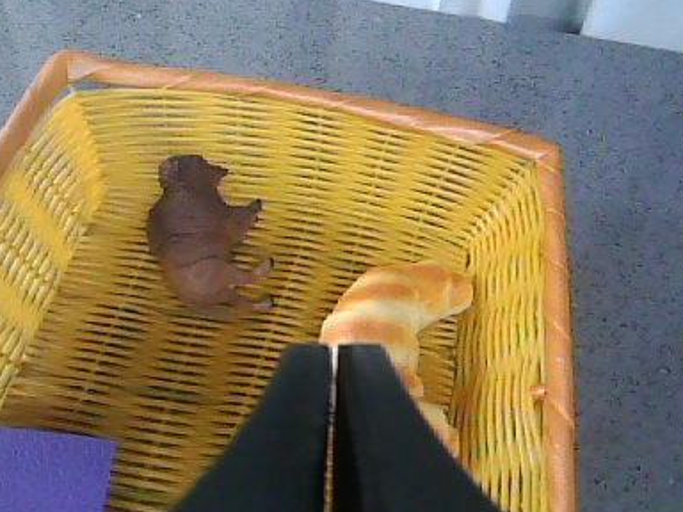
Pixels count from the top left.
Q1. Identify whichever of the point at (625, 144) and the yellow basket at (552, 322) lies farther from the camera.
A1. The point at (625, 144) is more distant.

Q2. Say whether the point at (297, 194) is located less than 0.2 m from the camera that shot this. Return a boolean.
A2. false

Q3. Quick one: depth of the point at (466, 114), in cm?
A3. The point at (466, 114) sits about 57.8 cm away.

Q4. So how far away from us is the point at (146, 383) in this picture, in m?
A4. 0.435 m.

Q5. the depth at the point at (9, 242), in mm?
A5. 421 mm.

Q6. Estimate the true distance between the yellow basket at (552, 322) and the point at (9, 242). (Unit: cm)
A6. Approximately 26.1 cm.

